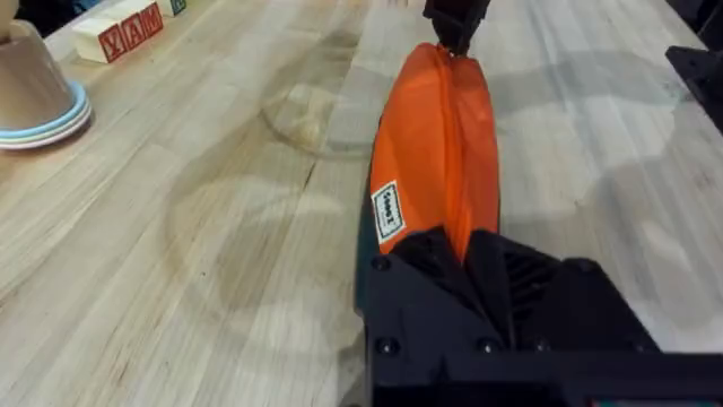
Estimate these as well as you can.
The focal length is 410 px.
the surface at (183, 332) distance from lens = 23 centimetres.
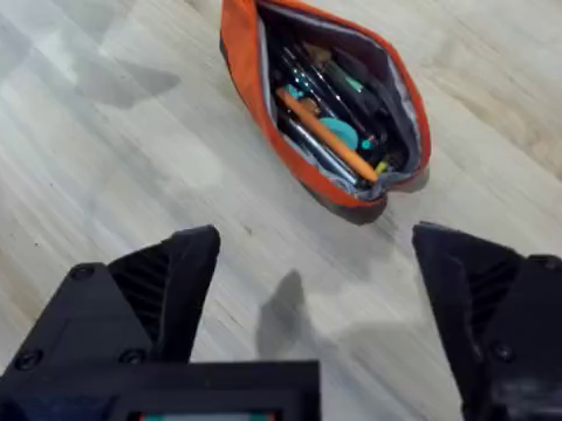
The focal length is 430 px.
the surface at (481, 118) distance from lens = 36 centimetres.
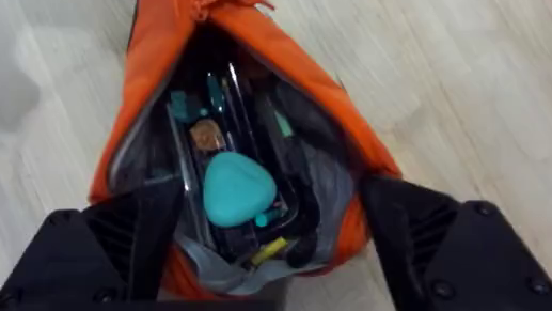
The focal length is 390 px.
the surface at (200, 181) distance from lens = 23 centimetres.
